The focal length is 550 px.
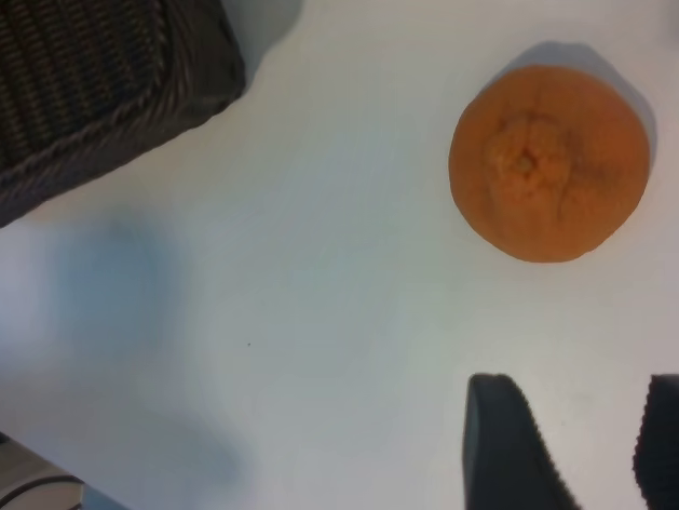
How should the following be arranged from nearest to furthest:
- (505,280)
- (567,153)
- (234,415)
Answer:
(567,153)
(505,280)
(234,415)

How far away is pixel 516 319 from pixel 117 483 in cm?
35.1

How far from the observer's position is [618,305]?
30.6cm

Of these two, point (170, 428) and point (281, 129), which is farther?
point (170, 428)

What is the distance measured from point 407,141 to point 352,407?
0.590 ft

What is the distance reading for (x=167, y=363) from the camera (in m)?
0.430

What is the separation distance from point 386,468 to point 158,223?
0.239 m

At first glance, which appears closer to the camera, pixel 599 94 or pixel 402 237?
pixel 599 94

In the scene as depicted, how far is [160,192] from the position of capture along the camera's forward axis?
1.351 ft

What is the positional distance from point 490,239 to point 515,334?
0.067 meters

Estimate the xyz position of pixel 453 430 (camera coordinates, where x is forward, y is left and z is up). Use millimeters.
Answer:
(352, -72, -110)

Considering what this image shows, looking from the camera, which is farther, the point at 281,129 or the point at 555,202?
the point at 281,129

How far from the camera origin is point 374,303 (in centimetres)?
36.0

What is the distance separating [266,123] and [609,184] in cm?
21.5

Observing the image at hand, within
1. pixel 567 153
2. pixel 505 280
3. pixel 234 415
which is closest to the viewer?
pixel 567 153

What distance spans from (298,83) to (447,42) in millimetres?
98

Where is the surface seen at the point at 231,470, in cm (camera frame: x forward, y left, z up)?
(42.0, 8.0, -16.0)

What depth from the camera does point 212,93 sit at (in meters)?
0.330

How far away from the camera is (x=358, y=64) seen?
342 millimetres

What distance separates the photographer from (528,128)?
0.249 m

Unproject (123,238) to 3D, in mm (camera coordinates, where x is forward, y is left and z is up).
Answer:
(430, 167, 13)

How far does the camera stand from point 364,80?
342mm

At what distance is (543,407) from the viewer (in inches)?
12.93
